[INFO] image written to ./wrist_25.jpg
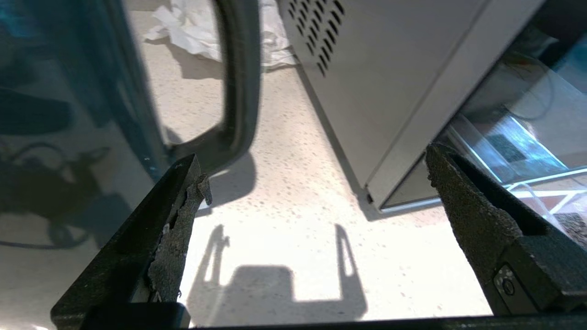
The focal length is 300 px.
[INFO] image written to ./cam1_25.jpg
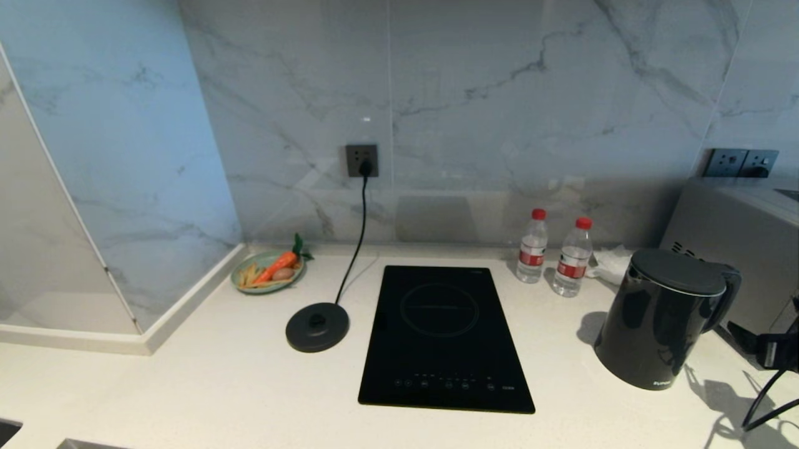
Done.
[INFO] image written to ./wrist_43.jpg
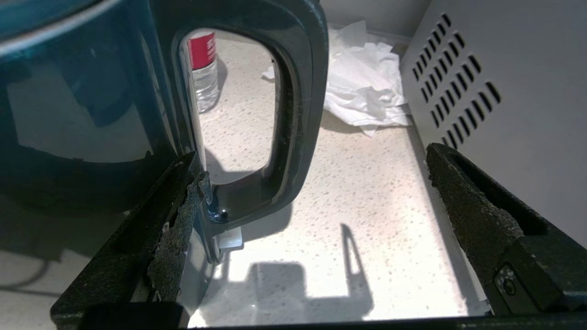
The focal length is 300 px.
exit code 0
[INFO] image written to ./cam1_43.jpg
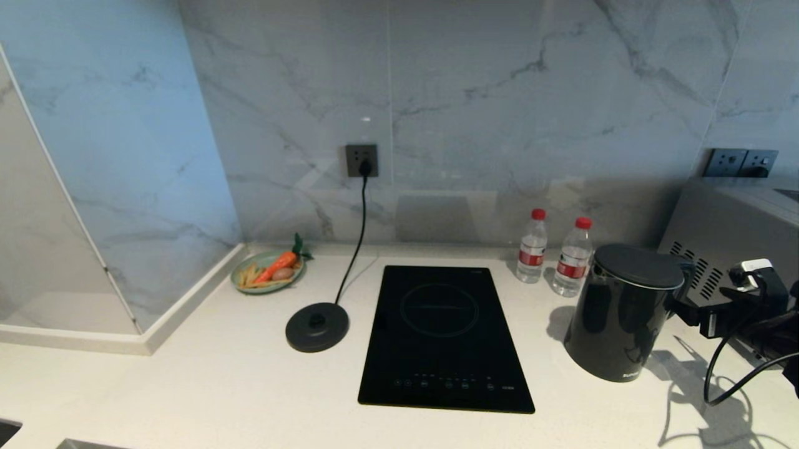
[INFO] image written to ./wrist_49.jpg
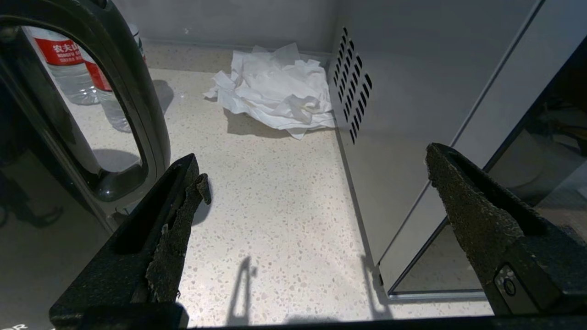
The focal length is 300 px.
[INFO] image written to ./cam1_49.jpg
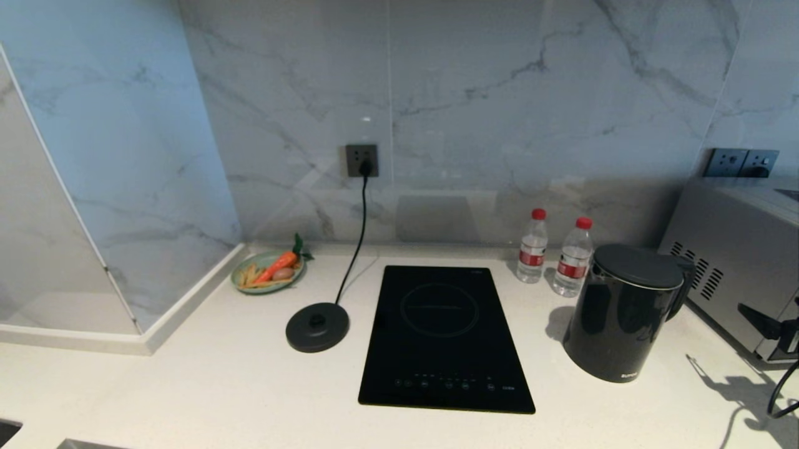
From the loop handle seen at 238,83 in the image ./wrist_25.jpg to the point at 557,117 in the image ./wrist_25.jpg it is 489 millimeters.
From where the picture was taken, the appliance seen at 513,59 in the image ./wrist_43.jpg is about 221 millimeters away.
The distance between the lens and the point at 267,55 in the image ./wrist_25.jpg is 383 millimeters.
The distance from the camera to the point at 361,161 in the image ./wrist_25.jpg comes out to 272 millimeters.
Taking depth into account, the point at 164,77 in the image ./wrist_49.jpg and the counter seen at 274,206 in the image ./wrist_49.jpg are 282 millimeters apart.
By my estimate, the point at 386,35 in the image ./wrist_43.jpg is 441 millimeters from the camera.
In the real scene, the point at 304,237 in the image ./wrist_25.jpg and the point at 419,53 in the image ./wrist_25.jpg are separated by 167 millimeters, point to point.
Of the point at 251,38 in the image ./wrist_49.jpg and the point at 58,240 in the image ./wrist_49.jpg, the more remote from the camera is the point at 251,38 in the image ./wrist_49.jpg.
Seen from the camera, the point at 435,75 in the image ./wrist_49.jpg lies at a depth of 170 millimeters.
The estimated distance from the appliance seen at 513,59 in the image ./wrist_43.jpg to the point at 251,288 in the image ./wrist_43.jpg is 267 millimeters.
